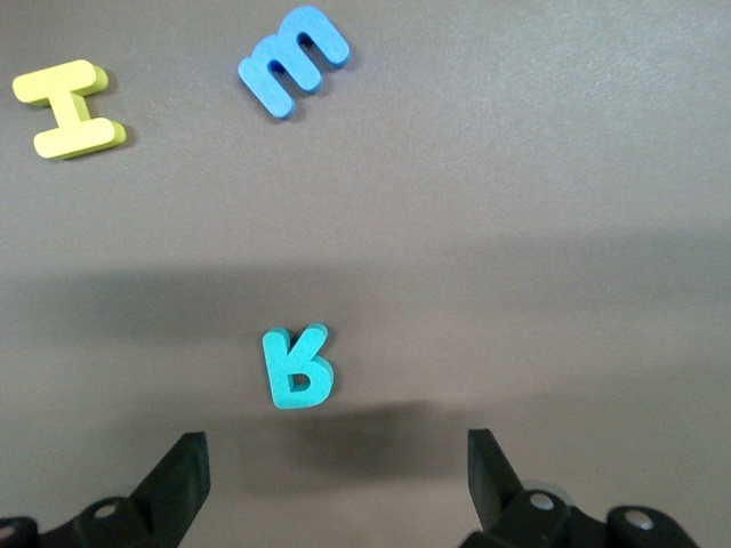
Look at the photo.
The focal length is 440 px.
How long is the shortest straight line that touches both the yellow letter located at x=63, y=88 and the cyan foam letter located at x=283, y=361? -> 9.0 cm
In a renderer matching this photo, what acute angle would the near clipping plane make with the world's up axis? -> 79 degrees
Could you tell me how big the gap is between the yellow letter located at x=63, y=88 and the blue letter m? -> 4.9 cm
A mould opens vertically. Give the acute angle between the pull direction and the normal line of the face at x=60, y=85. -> 0 degrees
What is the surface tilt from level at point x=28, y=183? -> 0 degrees
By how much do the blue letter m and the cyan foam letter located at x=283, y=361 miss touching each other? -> 7.7 cm
